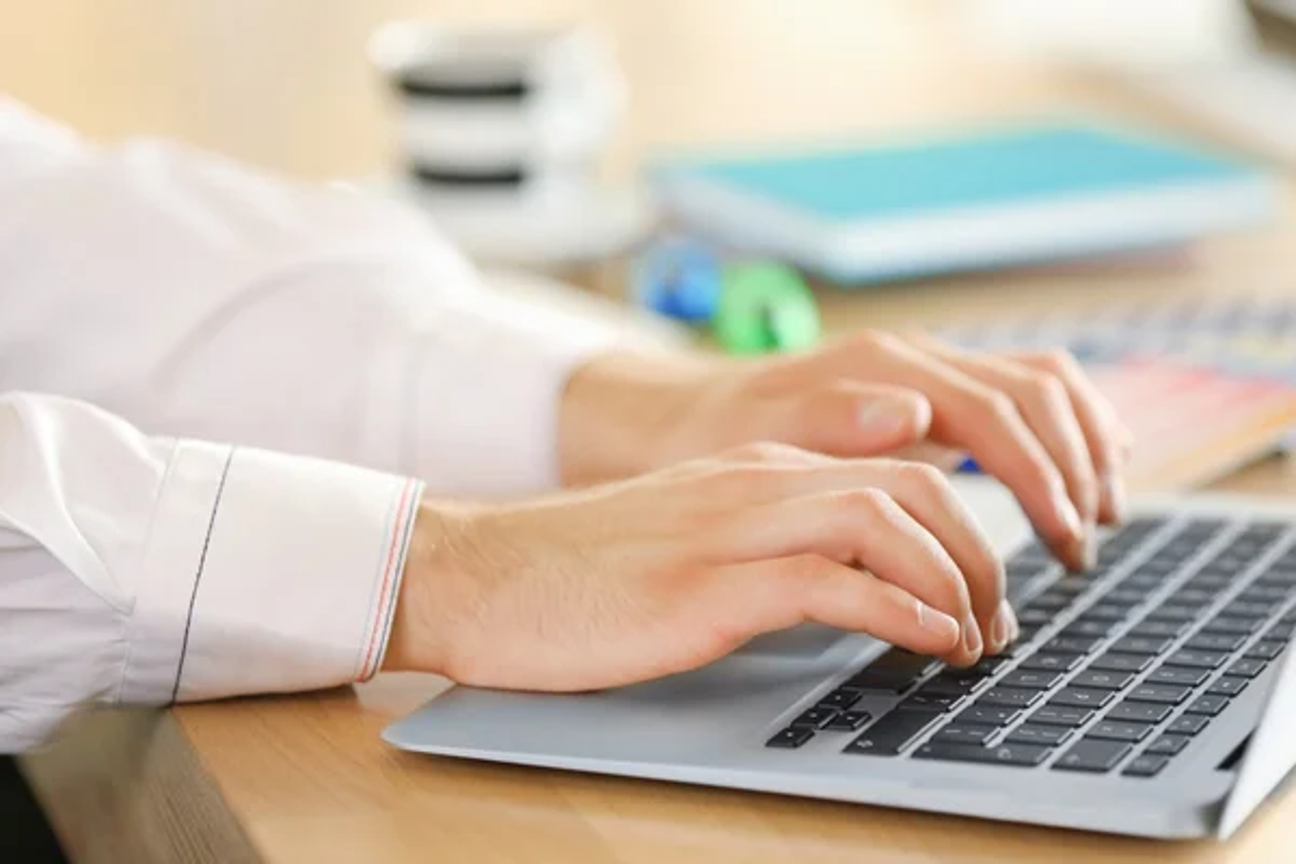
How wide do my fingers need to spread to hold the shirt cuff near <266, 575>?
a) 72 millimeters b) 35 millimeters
a
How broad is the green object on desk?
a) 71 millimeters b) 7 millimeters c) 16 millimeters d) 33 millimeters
d
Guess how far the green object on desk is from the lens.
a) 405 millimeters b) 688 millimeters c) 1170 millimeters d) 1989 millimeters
c
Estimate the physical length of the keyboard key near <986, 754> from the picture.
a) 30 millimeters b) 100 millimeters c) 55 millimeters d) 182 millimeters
a
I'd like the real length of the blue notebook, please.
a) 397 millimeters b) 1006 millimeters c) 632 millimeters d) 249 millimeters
d
